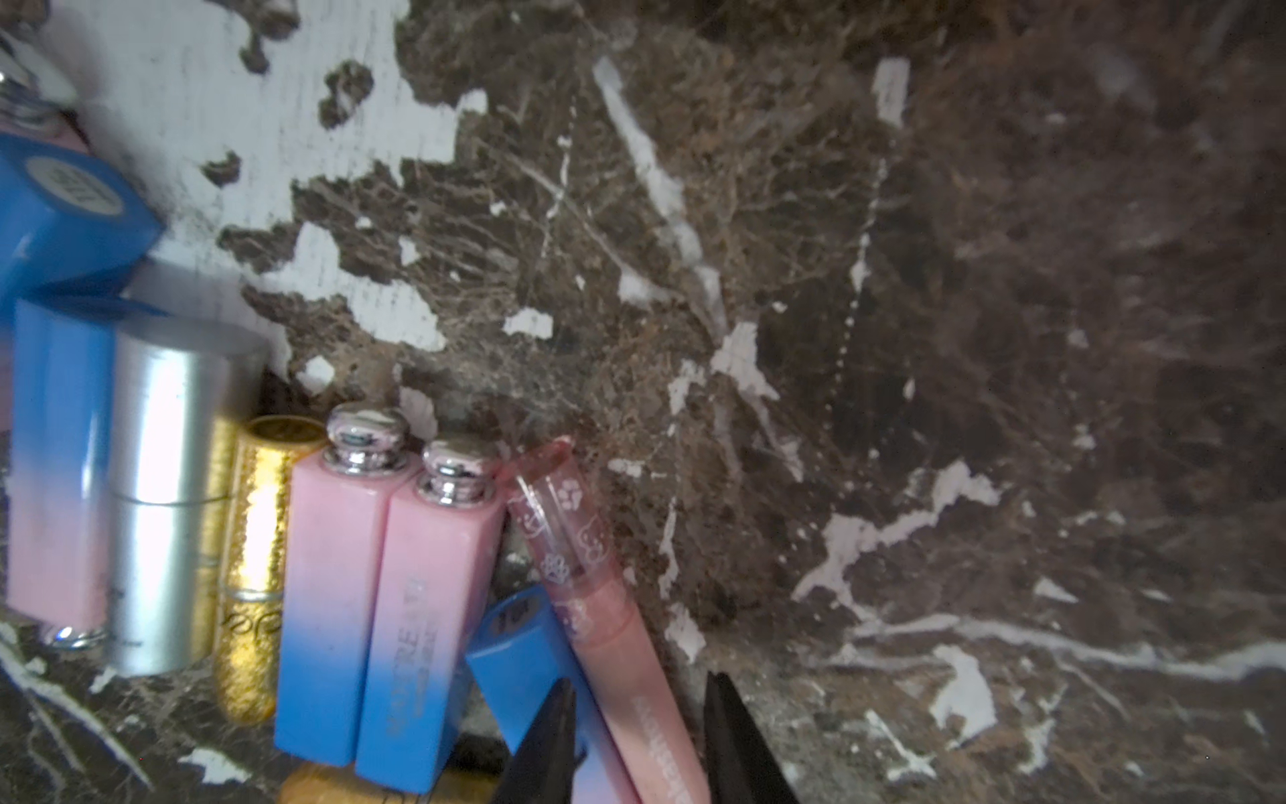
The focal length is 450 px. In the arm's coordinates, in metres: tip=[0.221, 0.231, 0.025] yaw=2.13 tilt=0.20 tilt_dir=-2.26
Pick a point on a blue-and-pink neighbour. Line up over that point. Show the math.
Blue-and-pink neighbour: pixel (514, 654)
Where the gripper would land: (643, 631)
Offset right in the picture ≈ -0.028 m
Offset up in the picture ≈ -0.001 m
Picture right, in the arm's axes = (cos(yaw), sin(yaw)) = (cos(2.13), sin(2.13)) = (-0.531, 0.848)
Picture up, in the arm's axes = (-sin(yaw), cos(yaw)) = (-0.848, -0.531)
Move = offset right × picture right + offset up × picture up = -0.028 × (-0.531, 0.848) + (-0.001) × (-0.848, -0.531) = (0.016, -0.023) m
New position = tip + move = (0.221, 0.231) + (0.016, -0.023) = (0.237, 0.208) m
Distance to move = √(0.016² + (-0.023)²) = 0.028 m
Lined up to begin with (within 0.02 m)? 0.028 ≥ 0.02, so no
